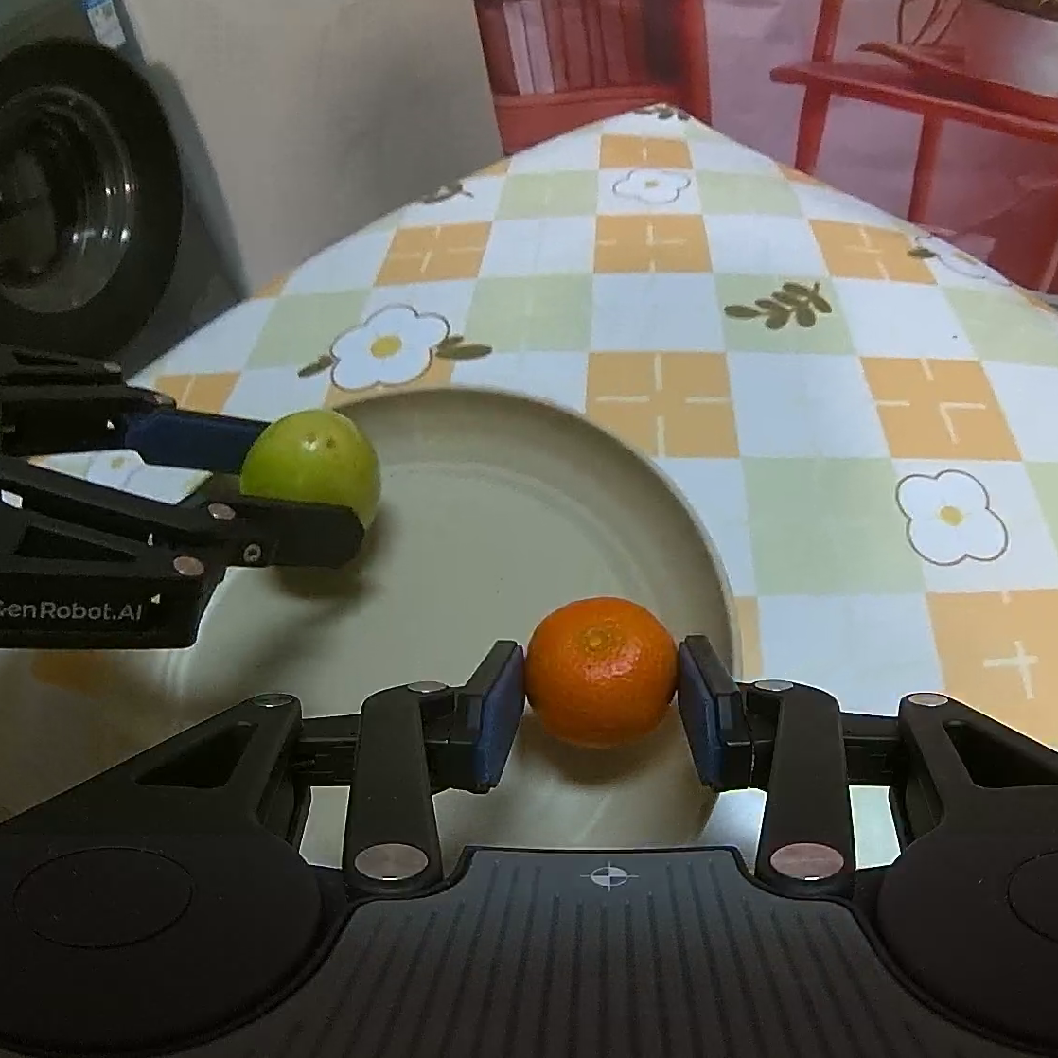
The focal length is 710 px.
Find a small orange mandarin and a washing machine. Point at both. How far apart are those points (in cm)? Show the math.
Small orange mandarin: at (601, 673), depth ≈ 13.4 cm
Washing machine: at (36, 207), depth ≈ 76.0 cm
Gap in the image plane ≈ 98.6 cm
Depth gap = 76.0 − 13.4 = 62.6 cm
Straight-line distance = √(gap in the image plane² + depth gap²) = √(98.6² + 62.6²) = 116.8 cm
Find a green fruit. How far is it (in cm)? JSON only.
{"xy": [311, 460], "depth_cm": 18.9}
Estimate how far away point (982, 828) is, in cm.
5.7
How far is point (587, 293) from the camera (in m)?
0.31
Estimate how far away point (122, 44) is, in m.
0.75
